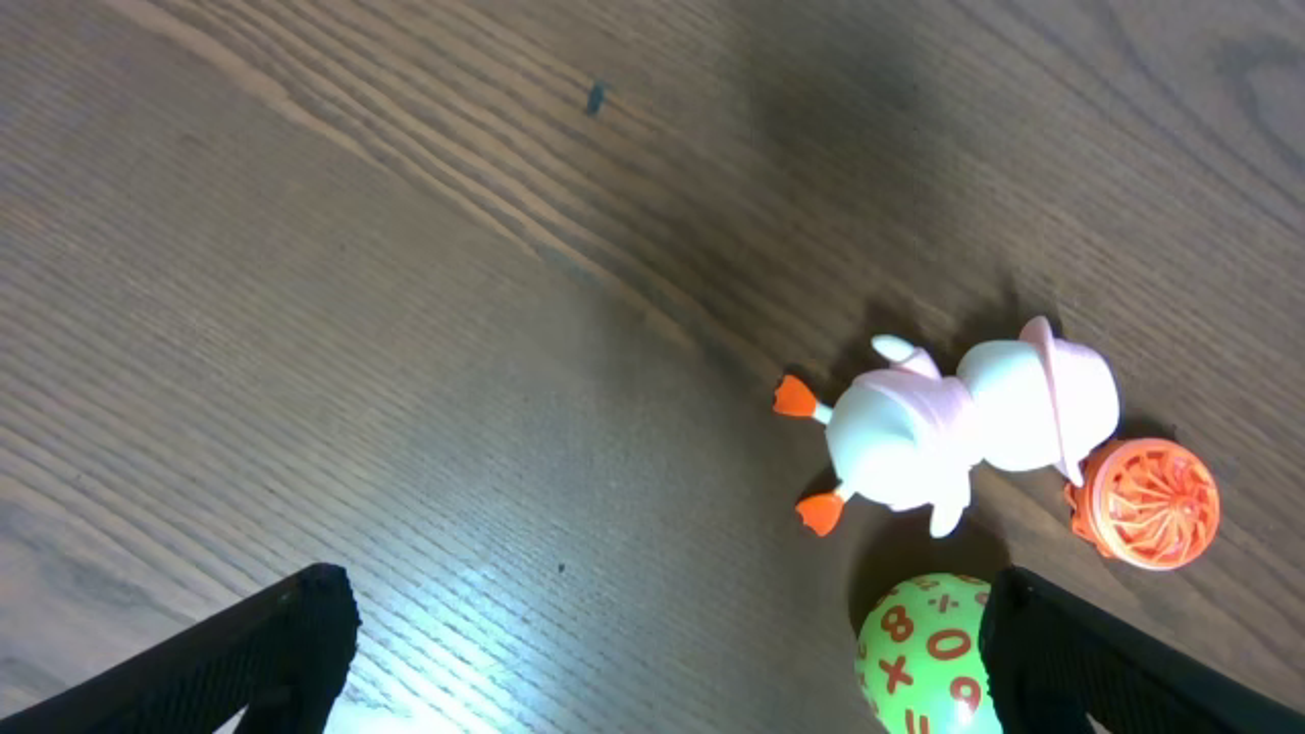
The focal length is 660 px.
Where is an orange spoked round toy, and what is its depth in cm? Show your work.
Location: (1144, 502)
Edge pixels: (1106, 555), (1188, 450)
Apparent size = sqrt((1188 - 1106)**2 + (555 - 450)**2) = 133 px
Physical size ~ 5.4 cm
Distance = focal length * physical size / apparent size = 660 * 5.4 / 133 = 26.8 cm
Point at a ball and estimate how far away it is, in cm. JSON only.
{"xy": [922, 675], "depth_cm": 21.7}
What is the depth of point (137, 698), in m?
0.060
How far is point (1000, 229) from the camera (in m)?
0.293
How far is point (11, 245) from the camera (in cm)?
26.0
